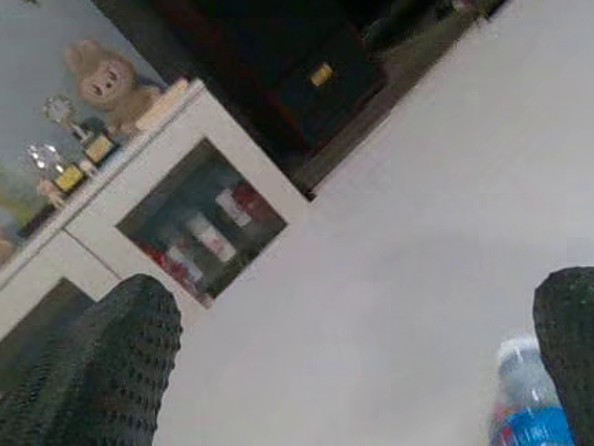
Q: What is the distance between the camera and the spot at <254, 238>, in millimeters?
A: 1174
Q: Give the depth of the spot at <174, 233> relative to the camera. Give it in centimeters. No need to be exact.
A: 111
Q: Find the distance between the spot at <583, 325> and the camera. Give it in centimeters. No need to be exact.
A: 8
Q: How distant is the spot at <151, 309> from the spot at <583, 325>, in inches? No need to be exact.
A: 3
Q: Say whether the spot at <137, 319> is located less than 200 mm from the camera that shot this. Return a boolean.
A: True
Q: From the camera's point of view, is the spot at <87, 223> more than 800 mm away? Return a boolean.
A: True
